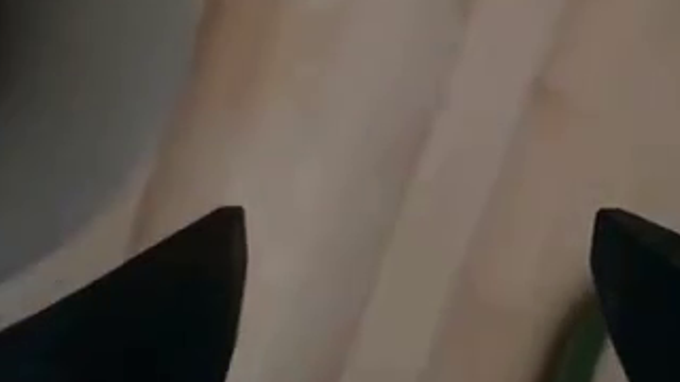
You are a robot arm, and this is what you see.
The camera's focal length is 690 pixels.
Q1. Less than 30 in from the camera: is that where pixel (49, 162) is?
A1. yes

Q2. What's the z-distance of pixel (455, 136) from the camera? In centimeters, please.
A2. 39.0 cm

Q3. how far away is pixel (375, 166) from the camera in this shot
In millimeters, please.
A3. 388 mm

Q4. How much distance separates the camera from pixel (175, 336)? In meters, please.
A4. 0.077 m

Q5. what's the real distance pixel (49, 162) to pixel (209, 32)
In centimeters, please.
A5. 10.7 cm

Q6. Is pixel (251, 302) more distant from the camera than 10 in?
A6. yes

